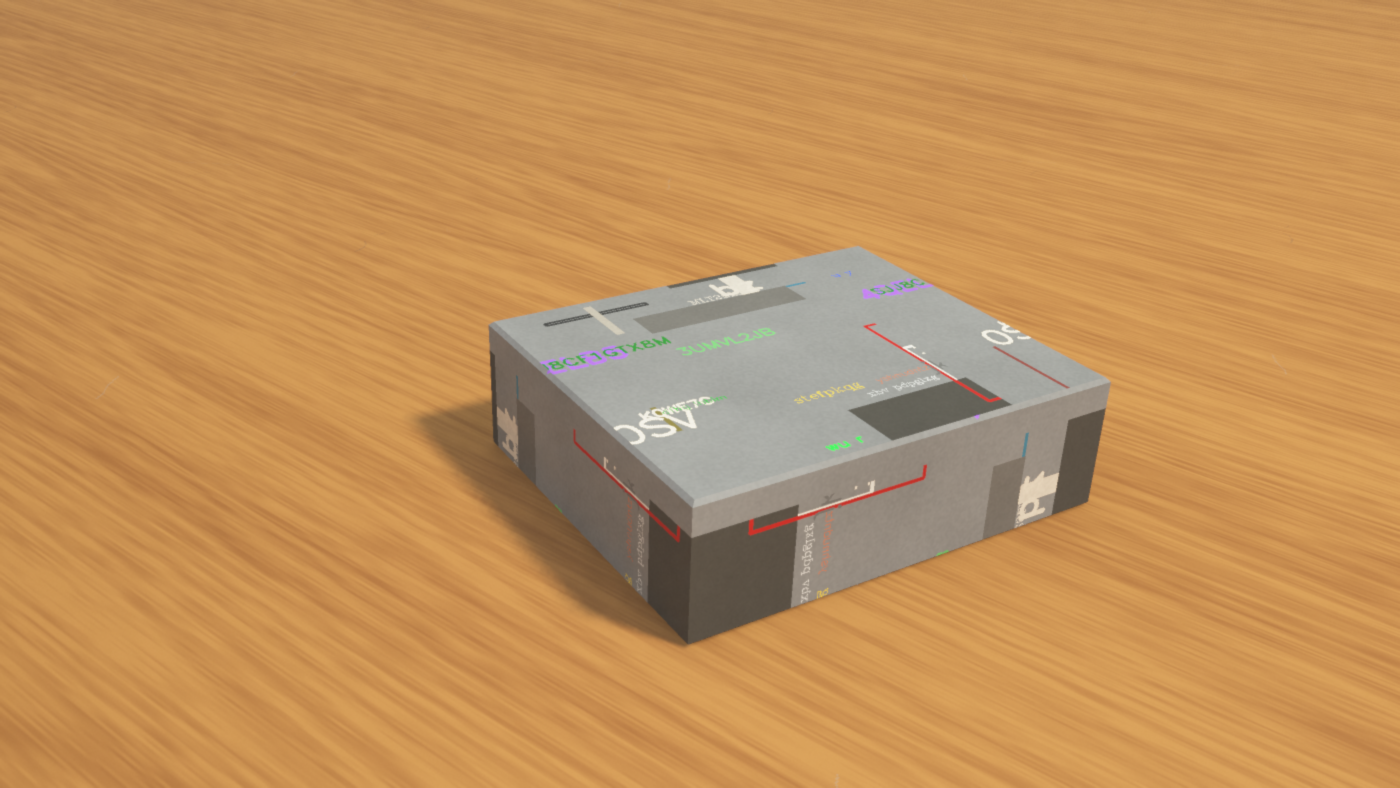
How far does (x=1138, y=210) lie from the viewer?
41.0 centimetres

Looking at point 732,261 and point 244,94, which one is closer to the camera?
point 732,261

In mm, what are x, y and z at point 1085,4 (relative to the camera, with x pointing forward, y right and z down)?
(685, 193, -195)

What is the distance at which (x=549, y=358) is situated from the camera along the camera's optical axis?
24.6cm

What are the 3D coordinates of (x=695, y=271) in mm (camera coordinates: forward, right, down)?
(356, -1, -32)

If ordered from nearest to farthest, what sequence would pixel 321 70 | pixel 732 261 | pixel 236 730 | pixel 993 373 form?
pixel 236 730, pixel 993 373, pixel 732 261, pixel 321 70

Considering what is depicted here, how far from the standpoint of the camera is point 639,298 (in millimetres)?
271

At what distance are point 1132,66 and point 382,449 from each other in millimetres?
416

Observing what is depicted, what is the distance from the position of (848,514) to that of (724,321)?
0.055 m

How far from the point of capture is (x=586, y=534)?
0.241m

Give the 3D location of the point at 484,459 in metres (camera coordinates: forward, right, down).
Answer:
(0.267, -0.042, 0.013)

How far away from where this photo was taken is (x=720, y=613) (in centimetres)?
21.7

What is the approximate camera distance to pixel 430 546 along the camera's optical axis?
0.240 metres

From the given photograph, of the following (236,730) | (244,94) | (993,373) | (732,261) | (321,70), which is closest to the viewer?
(236,730)

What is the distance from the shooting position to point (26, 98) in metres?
0.477

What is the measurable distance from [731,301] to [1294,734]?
0.417 ft

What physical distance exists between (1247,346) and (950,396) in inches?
4.88

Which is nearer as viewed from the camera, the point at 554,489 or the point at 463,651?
the point at 463,651

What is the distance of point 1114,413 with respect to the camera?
0.293m

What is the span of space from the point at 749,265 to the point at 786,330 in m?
0.103

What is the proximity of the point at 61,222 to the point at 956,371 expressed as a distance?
257 mm

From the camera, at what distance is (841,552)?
227mm

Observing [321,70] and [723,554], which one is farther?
[321,70]
